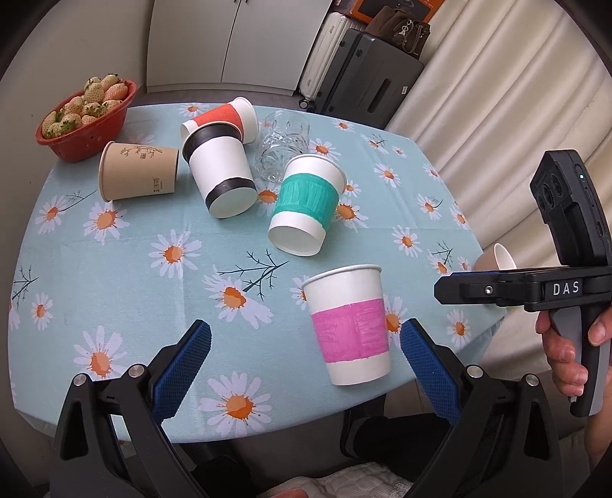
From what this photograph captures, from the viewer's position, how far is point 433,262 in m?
0.328

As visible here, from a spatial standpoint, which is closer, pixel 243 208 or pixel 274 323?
pixel 274 323

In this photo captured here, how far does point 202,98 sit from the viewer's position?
3.479 ft

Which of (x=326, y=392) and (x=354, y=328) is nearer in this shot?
(x=354, y=328)

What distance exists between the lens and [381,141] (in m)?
0.473

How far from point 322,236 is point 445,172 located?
100.5 centimetres

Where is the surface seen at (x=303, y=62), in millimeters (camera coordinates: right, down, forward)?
(-24, -1231, 1131)

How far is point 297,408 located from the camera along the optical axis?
0.580 feet

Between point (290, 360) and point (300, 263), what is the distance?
10.2cm

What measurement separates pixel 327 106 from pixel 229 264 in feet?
3.953

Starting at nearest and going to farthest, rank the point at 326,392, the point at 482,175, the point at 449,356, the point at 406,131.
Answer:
1. the point at 449,356
2. the point at 326,392
3. the point at 482,175
4. the point at 406,131

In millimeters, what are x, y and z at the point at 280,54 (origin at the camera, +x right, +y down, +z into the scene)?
(-166, -1232, 1046)

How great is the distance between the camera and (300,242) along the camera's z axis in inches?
8.97

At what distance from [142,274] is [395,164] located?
1.542 ft

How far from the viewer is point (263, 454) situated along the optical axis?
42.7 cm

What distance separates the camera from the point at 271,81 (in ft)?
3.990

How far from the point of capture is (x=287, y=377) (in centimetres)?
18.9

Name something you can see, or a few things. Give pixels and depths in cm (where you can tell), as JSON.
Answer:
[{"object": "worktop", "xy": [115, 268], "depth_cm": 17.7}, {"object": "pink-banded cup", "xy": [350, 326], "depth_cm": 16.6}, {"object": "glass", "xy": [283, 151]}, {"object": "strawberry bowl", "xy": [88, 126]}]
